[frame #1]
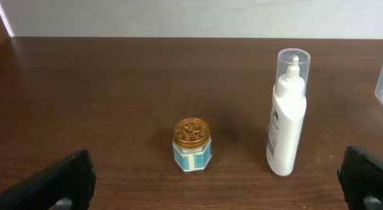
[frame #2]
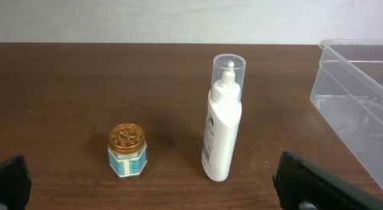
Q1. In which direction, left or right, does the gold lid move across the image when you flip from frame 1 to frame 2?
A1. Left

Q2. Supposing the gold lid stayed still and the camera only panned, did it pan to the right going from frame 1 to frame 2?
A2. Yes

